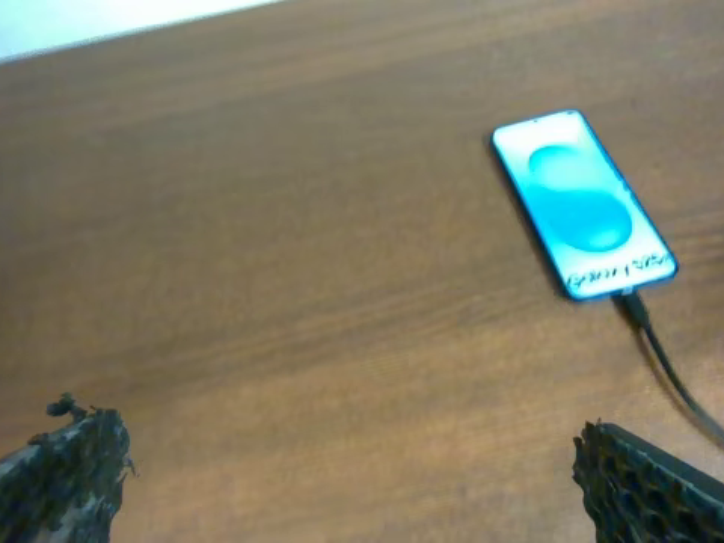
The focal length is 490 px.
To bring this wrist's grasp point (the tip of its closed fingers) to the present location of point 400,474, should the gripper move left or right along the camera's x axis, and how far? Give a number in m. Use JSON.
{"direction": "right", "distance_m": 0.023}

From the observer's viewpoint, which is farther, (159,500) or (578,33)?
(578,33)

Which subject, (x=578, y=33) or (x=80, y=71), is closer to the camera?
(x=578, y=33)

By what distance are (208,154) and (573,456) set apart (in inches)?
14.24

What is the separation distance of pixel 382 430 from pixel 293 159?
0.24m

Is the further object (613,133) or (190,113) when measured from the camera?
(190,113)

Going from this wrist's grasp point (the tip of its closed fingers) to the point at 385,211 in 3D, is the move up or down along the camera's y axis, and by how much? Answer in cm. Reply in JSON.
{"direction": "up", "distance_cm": 8.0}

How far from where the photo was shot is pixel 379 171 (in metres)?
0.40

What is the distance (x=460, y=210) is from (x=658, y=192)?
146 mm

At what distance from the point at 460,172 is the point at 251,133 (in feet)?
0.62

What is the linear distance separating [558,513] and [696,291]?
172 millimetres

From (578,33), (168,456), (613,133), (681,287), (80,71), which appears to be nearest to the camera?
(168,456)

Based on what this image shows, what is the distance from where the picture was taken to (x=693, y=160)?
371mm

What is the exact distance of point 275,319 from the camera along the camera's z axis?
341mm

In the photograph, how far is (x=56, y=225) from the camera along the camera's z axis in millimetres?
406

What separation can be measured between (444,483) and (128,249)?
28.9 centimetres

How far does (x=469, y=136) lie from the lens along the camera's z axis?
0.41m

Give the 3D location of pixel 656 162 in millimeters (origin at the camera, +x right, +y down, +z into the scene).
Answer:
(227, -84, 374)

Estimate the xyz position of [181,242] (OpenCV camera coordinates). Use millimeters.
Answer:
(-141, -23, 383)

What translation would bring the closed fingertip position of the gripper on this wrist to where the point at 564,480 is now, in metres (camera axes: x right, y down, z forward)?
(0.114, 0.083, 0.176)

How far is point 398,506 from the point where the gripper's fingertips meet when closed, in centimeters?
20.5

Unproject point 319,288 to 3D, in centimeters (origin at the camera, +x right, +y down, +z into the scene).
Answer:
(-3.1, 1.2, 34.9)

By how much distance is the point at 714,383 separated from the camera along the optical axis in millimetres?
288

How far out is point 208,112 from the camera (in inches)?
17.99

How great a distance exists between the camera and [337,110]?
0.44 metres

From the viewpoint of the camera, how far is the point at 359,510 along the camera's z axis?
27.4 centimetres

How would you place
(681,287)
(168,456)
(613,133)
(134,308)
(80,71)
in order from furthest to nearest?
(80,71) > (613,133) > (134,308) > (681,287) > (168,456)
